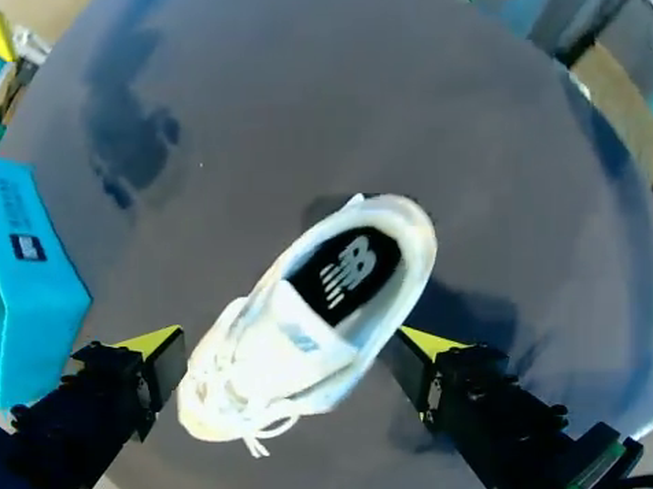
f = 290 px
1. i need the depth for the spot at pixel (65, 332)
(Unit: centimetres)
26.9 cm
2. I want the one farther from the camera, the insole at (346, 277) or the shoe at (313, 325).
the insole
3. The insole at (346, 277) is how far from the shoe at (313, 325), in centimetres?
4.2 cm
